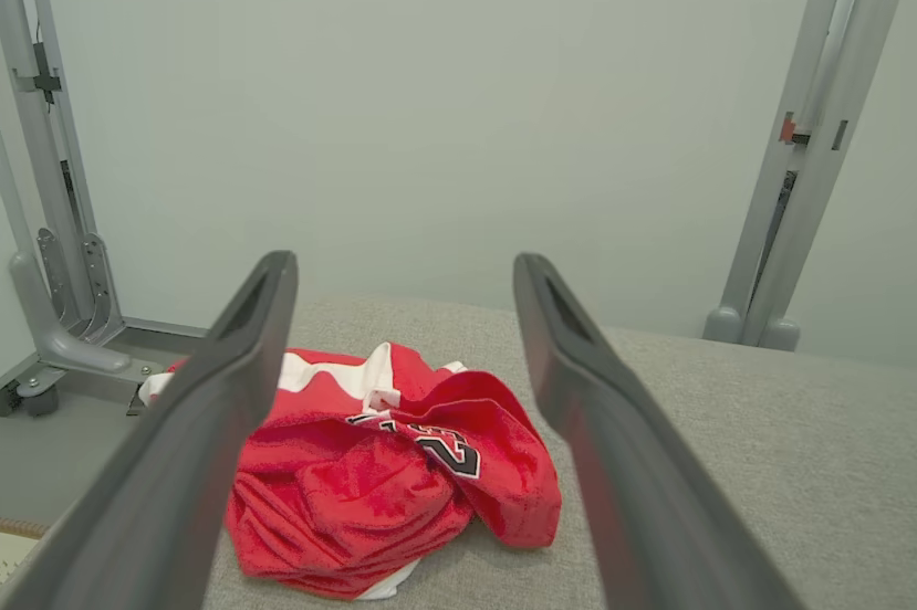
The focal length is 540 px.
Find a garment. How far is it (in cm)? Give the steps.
Location: (394, 450)
Edge pixels: (368, 599), (432, 370)
Span in pixels = √((432 - 368)² + (599 - 370)²) = 238 px
Real span ≈ 11.7 cm
Depth = focal length · real span / span in pixels = 540 · 11.7 / 238 = 26.5 cm
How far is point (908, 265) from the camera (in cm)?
63.9
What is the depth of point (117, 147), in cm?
85.1
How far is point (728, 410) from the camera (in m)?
0.352
